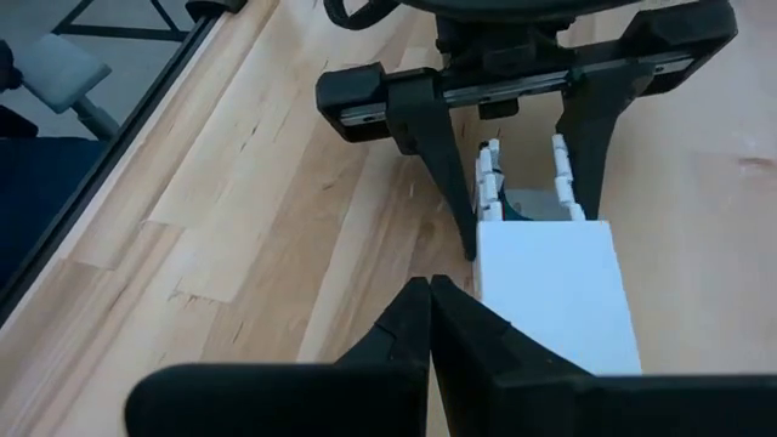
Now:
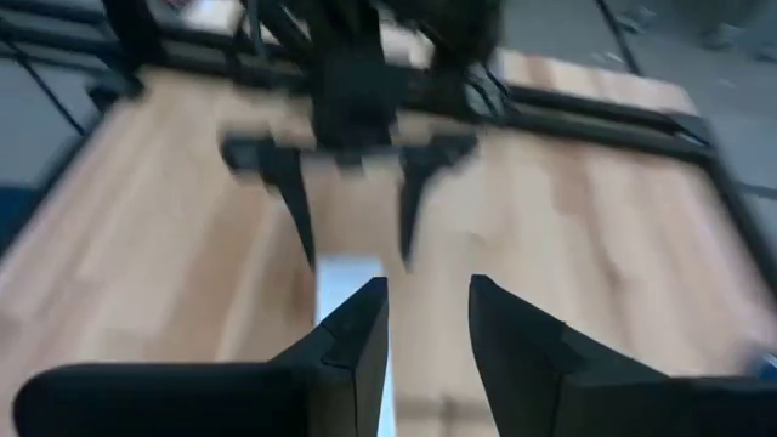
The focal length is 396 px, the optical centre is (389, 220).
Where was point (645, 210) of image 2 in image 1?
out of view
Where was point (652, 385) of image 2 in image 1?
on the gripper
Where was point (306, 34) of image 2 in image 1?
moved
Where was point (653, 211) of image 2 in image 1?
out of view
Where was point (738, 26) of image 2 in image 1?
out of view
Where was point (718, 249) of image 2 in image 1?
out of view
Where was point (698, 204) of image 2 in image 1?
out of view
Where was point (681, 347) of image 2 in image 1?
out of view
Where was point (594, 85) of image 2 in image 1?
out of view
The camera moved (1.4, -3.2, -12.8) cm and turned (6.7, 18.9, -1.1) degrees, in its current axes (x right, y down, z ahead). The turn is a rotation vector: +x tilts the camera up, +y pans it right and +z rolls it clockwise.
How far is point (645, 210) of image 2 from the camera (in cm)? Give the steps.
Same point in image 1: out of view, so can't triangulate
Estimated depth ≈ 44.9 cm
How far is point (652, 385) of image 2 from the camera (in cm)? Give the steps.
Same point in image 1: it moves with the camera, so can't triangulate
Estimated depth ≈ 4.2 cm
